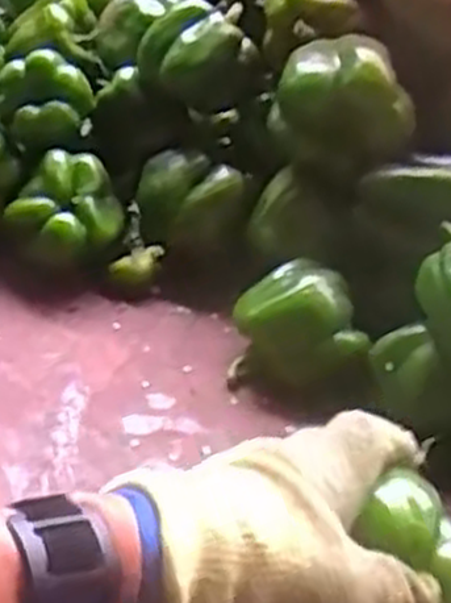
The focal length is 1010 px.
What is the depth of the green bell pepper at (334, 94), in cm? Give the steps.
Opposite edges: (270, 121), (416, 121)
Actual size ≈ 9.3 cm
Size in the image = 416 - 270 = 146 px
Distance from the camera = focal length × actual size / size in the image = 1010 × 9.3 / 146 = 64.3 cm
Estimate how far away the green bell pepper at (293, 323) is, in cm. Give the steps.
Opposite edges: (245, 356), (354, 311)
Actual size ≈ 7.3 cm
Size in the image = √((354 - 245)² + (356 - 311)²) = 118 px
Distance from the camera = focal length × actual size / size in the image = 1010 × 7.3 / 118 = 62.5 cm
